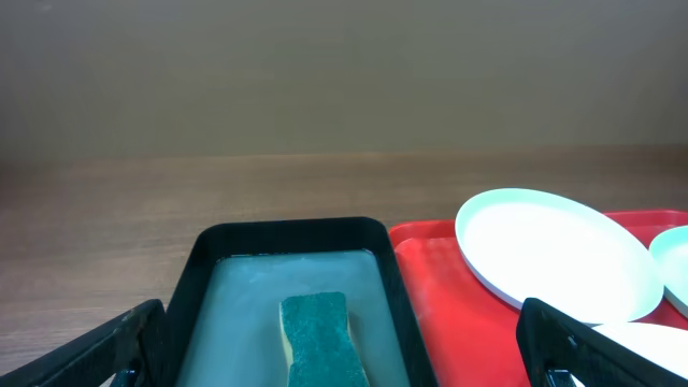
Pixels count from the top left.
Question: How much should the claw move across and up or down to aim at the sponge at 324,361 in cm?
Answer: Left: 1.3 cm / down: 13.2 cm.

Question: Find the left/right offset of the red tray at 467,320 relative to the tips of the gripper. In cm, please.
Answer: Right: 10.5 cm.

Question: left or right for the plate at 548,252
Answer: Right.

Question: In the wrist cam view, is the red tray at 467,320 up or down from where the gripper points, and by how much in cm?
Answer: Down: 15.7 cm.

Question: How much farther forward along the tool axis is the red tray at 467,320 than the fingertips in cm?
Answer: 15.0 cm.

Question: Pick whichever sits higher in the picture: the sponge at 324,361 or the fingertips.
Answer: The fingertips.

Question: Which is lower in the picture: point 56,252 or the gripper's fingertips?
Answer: The gripper's fingertips.

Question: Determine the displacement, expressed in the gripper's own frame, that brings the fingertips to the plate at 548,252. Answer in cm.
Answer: Right: 21.7 cm / down: 14.5 cm / forward: 23.4 cm.

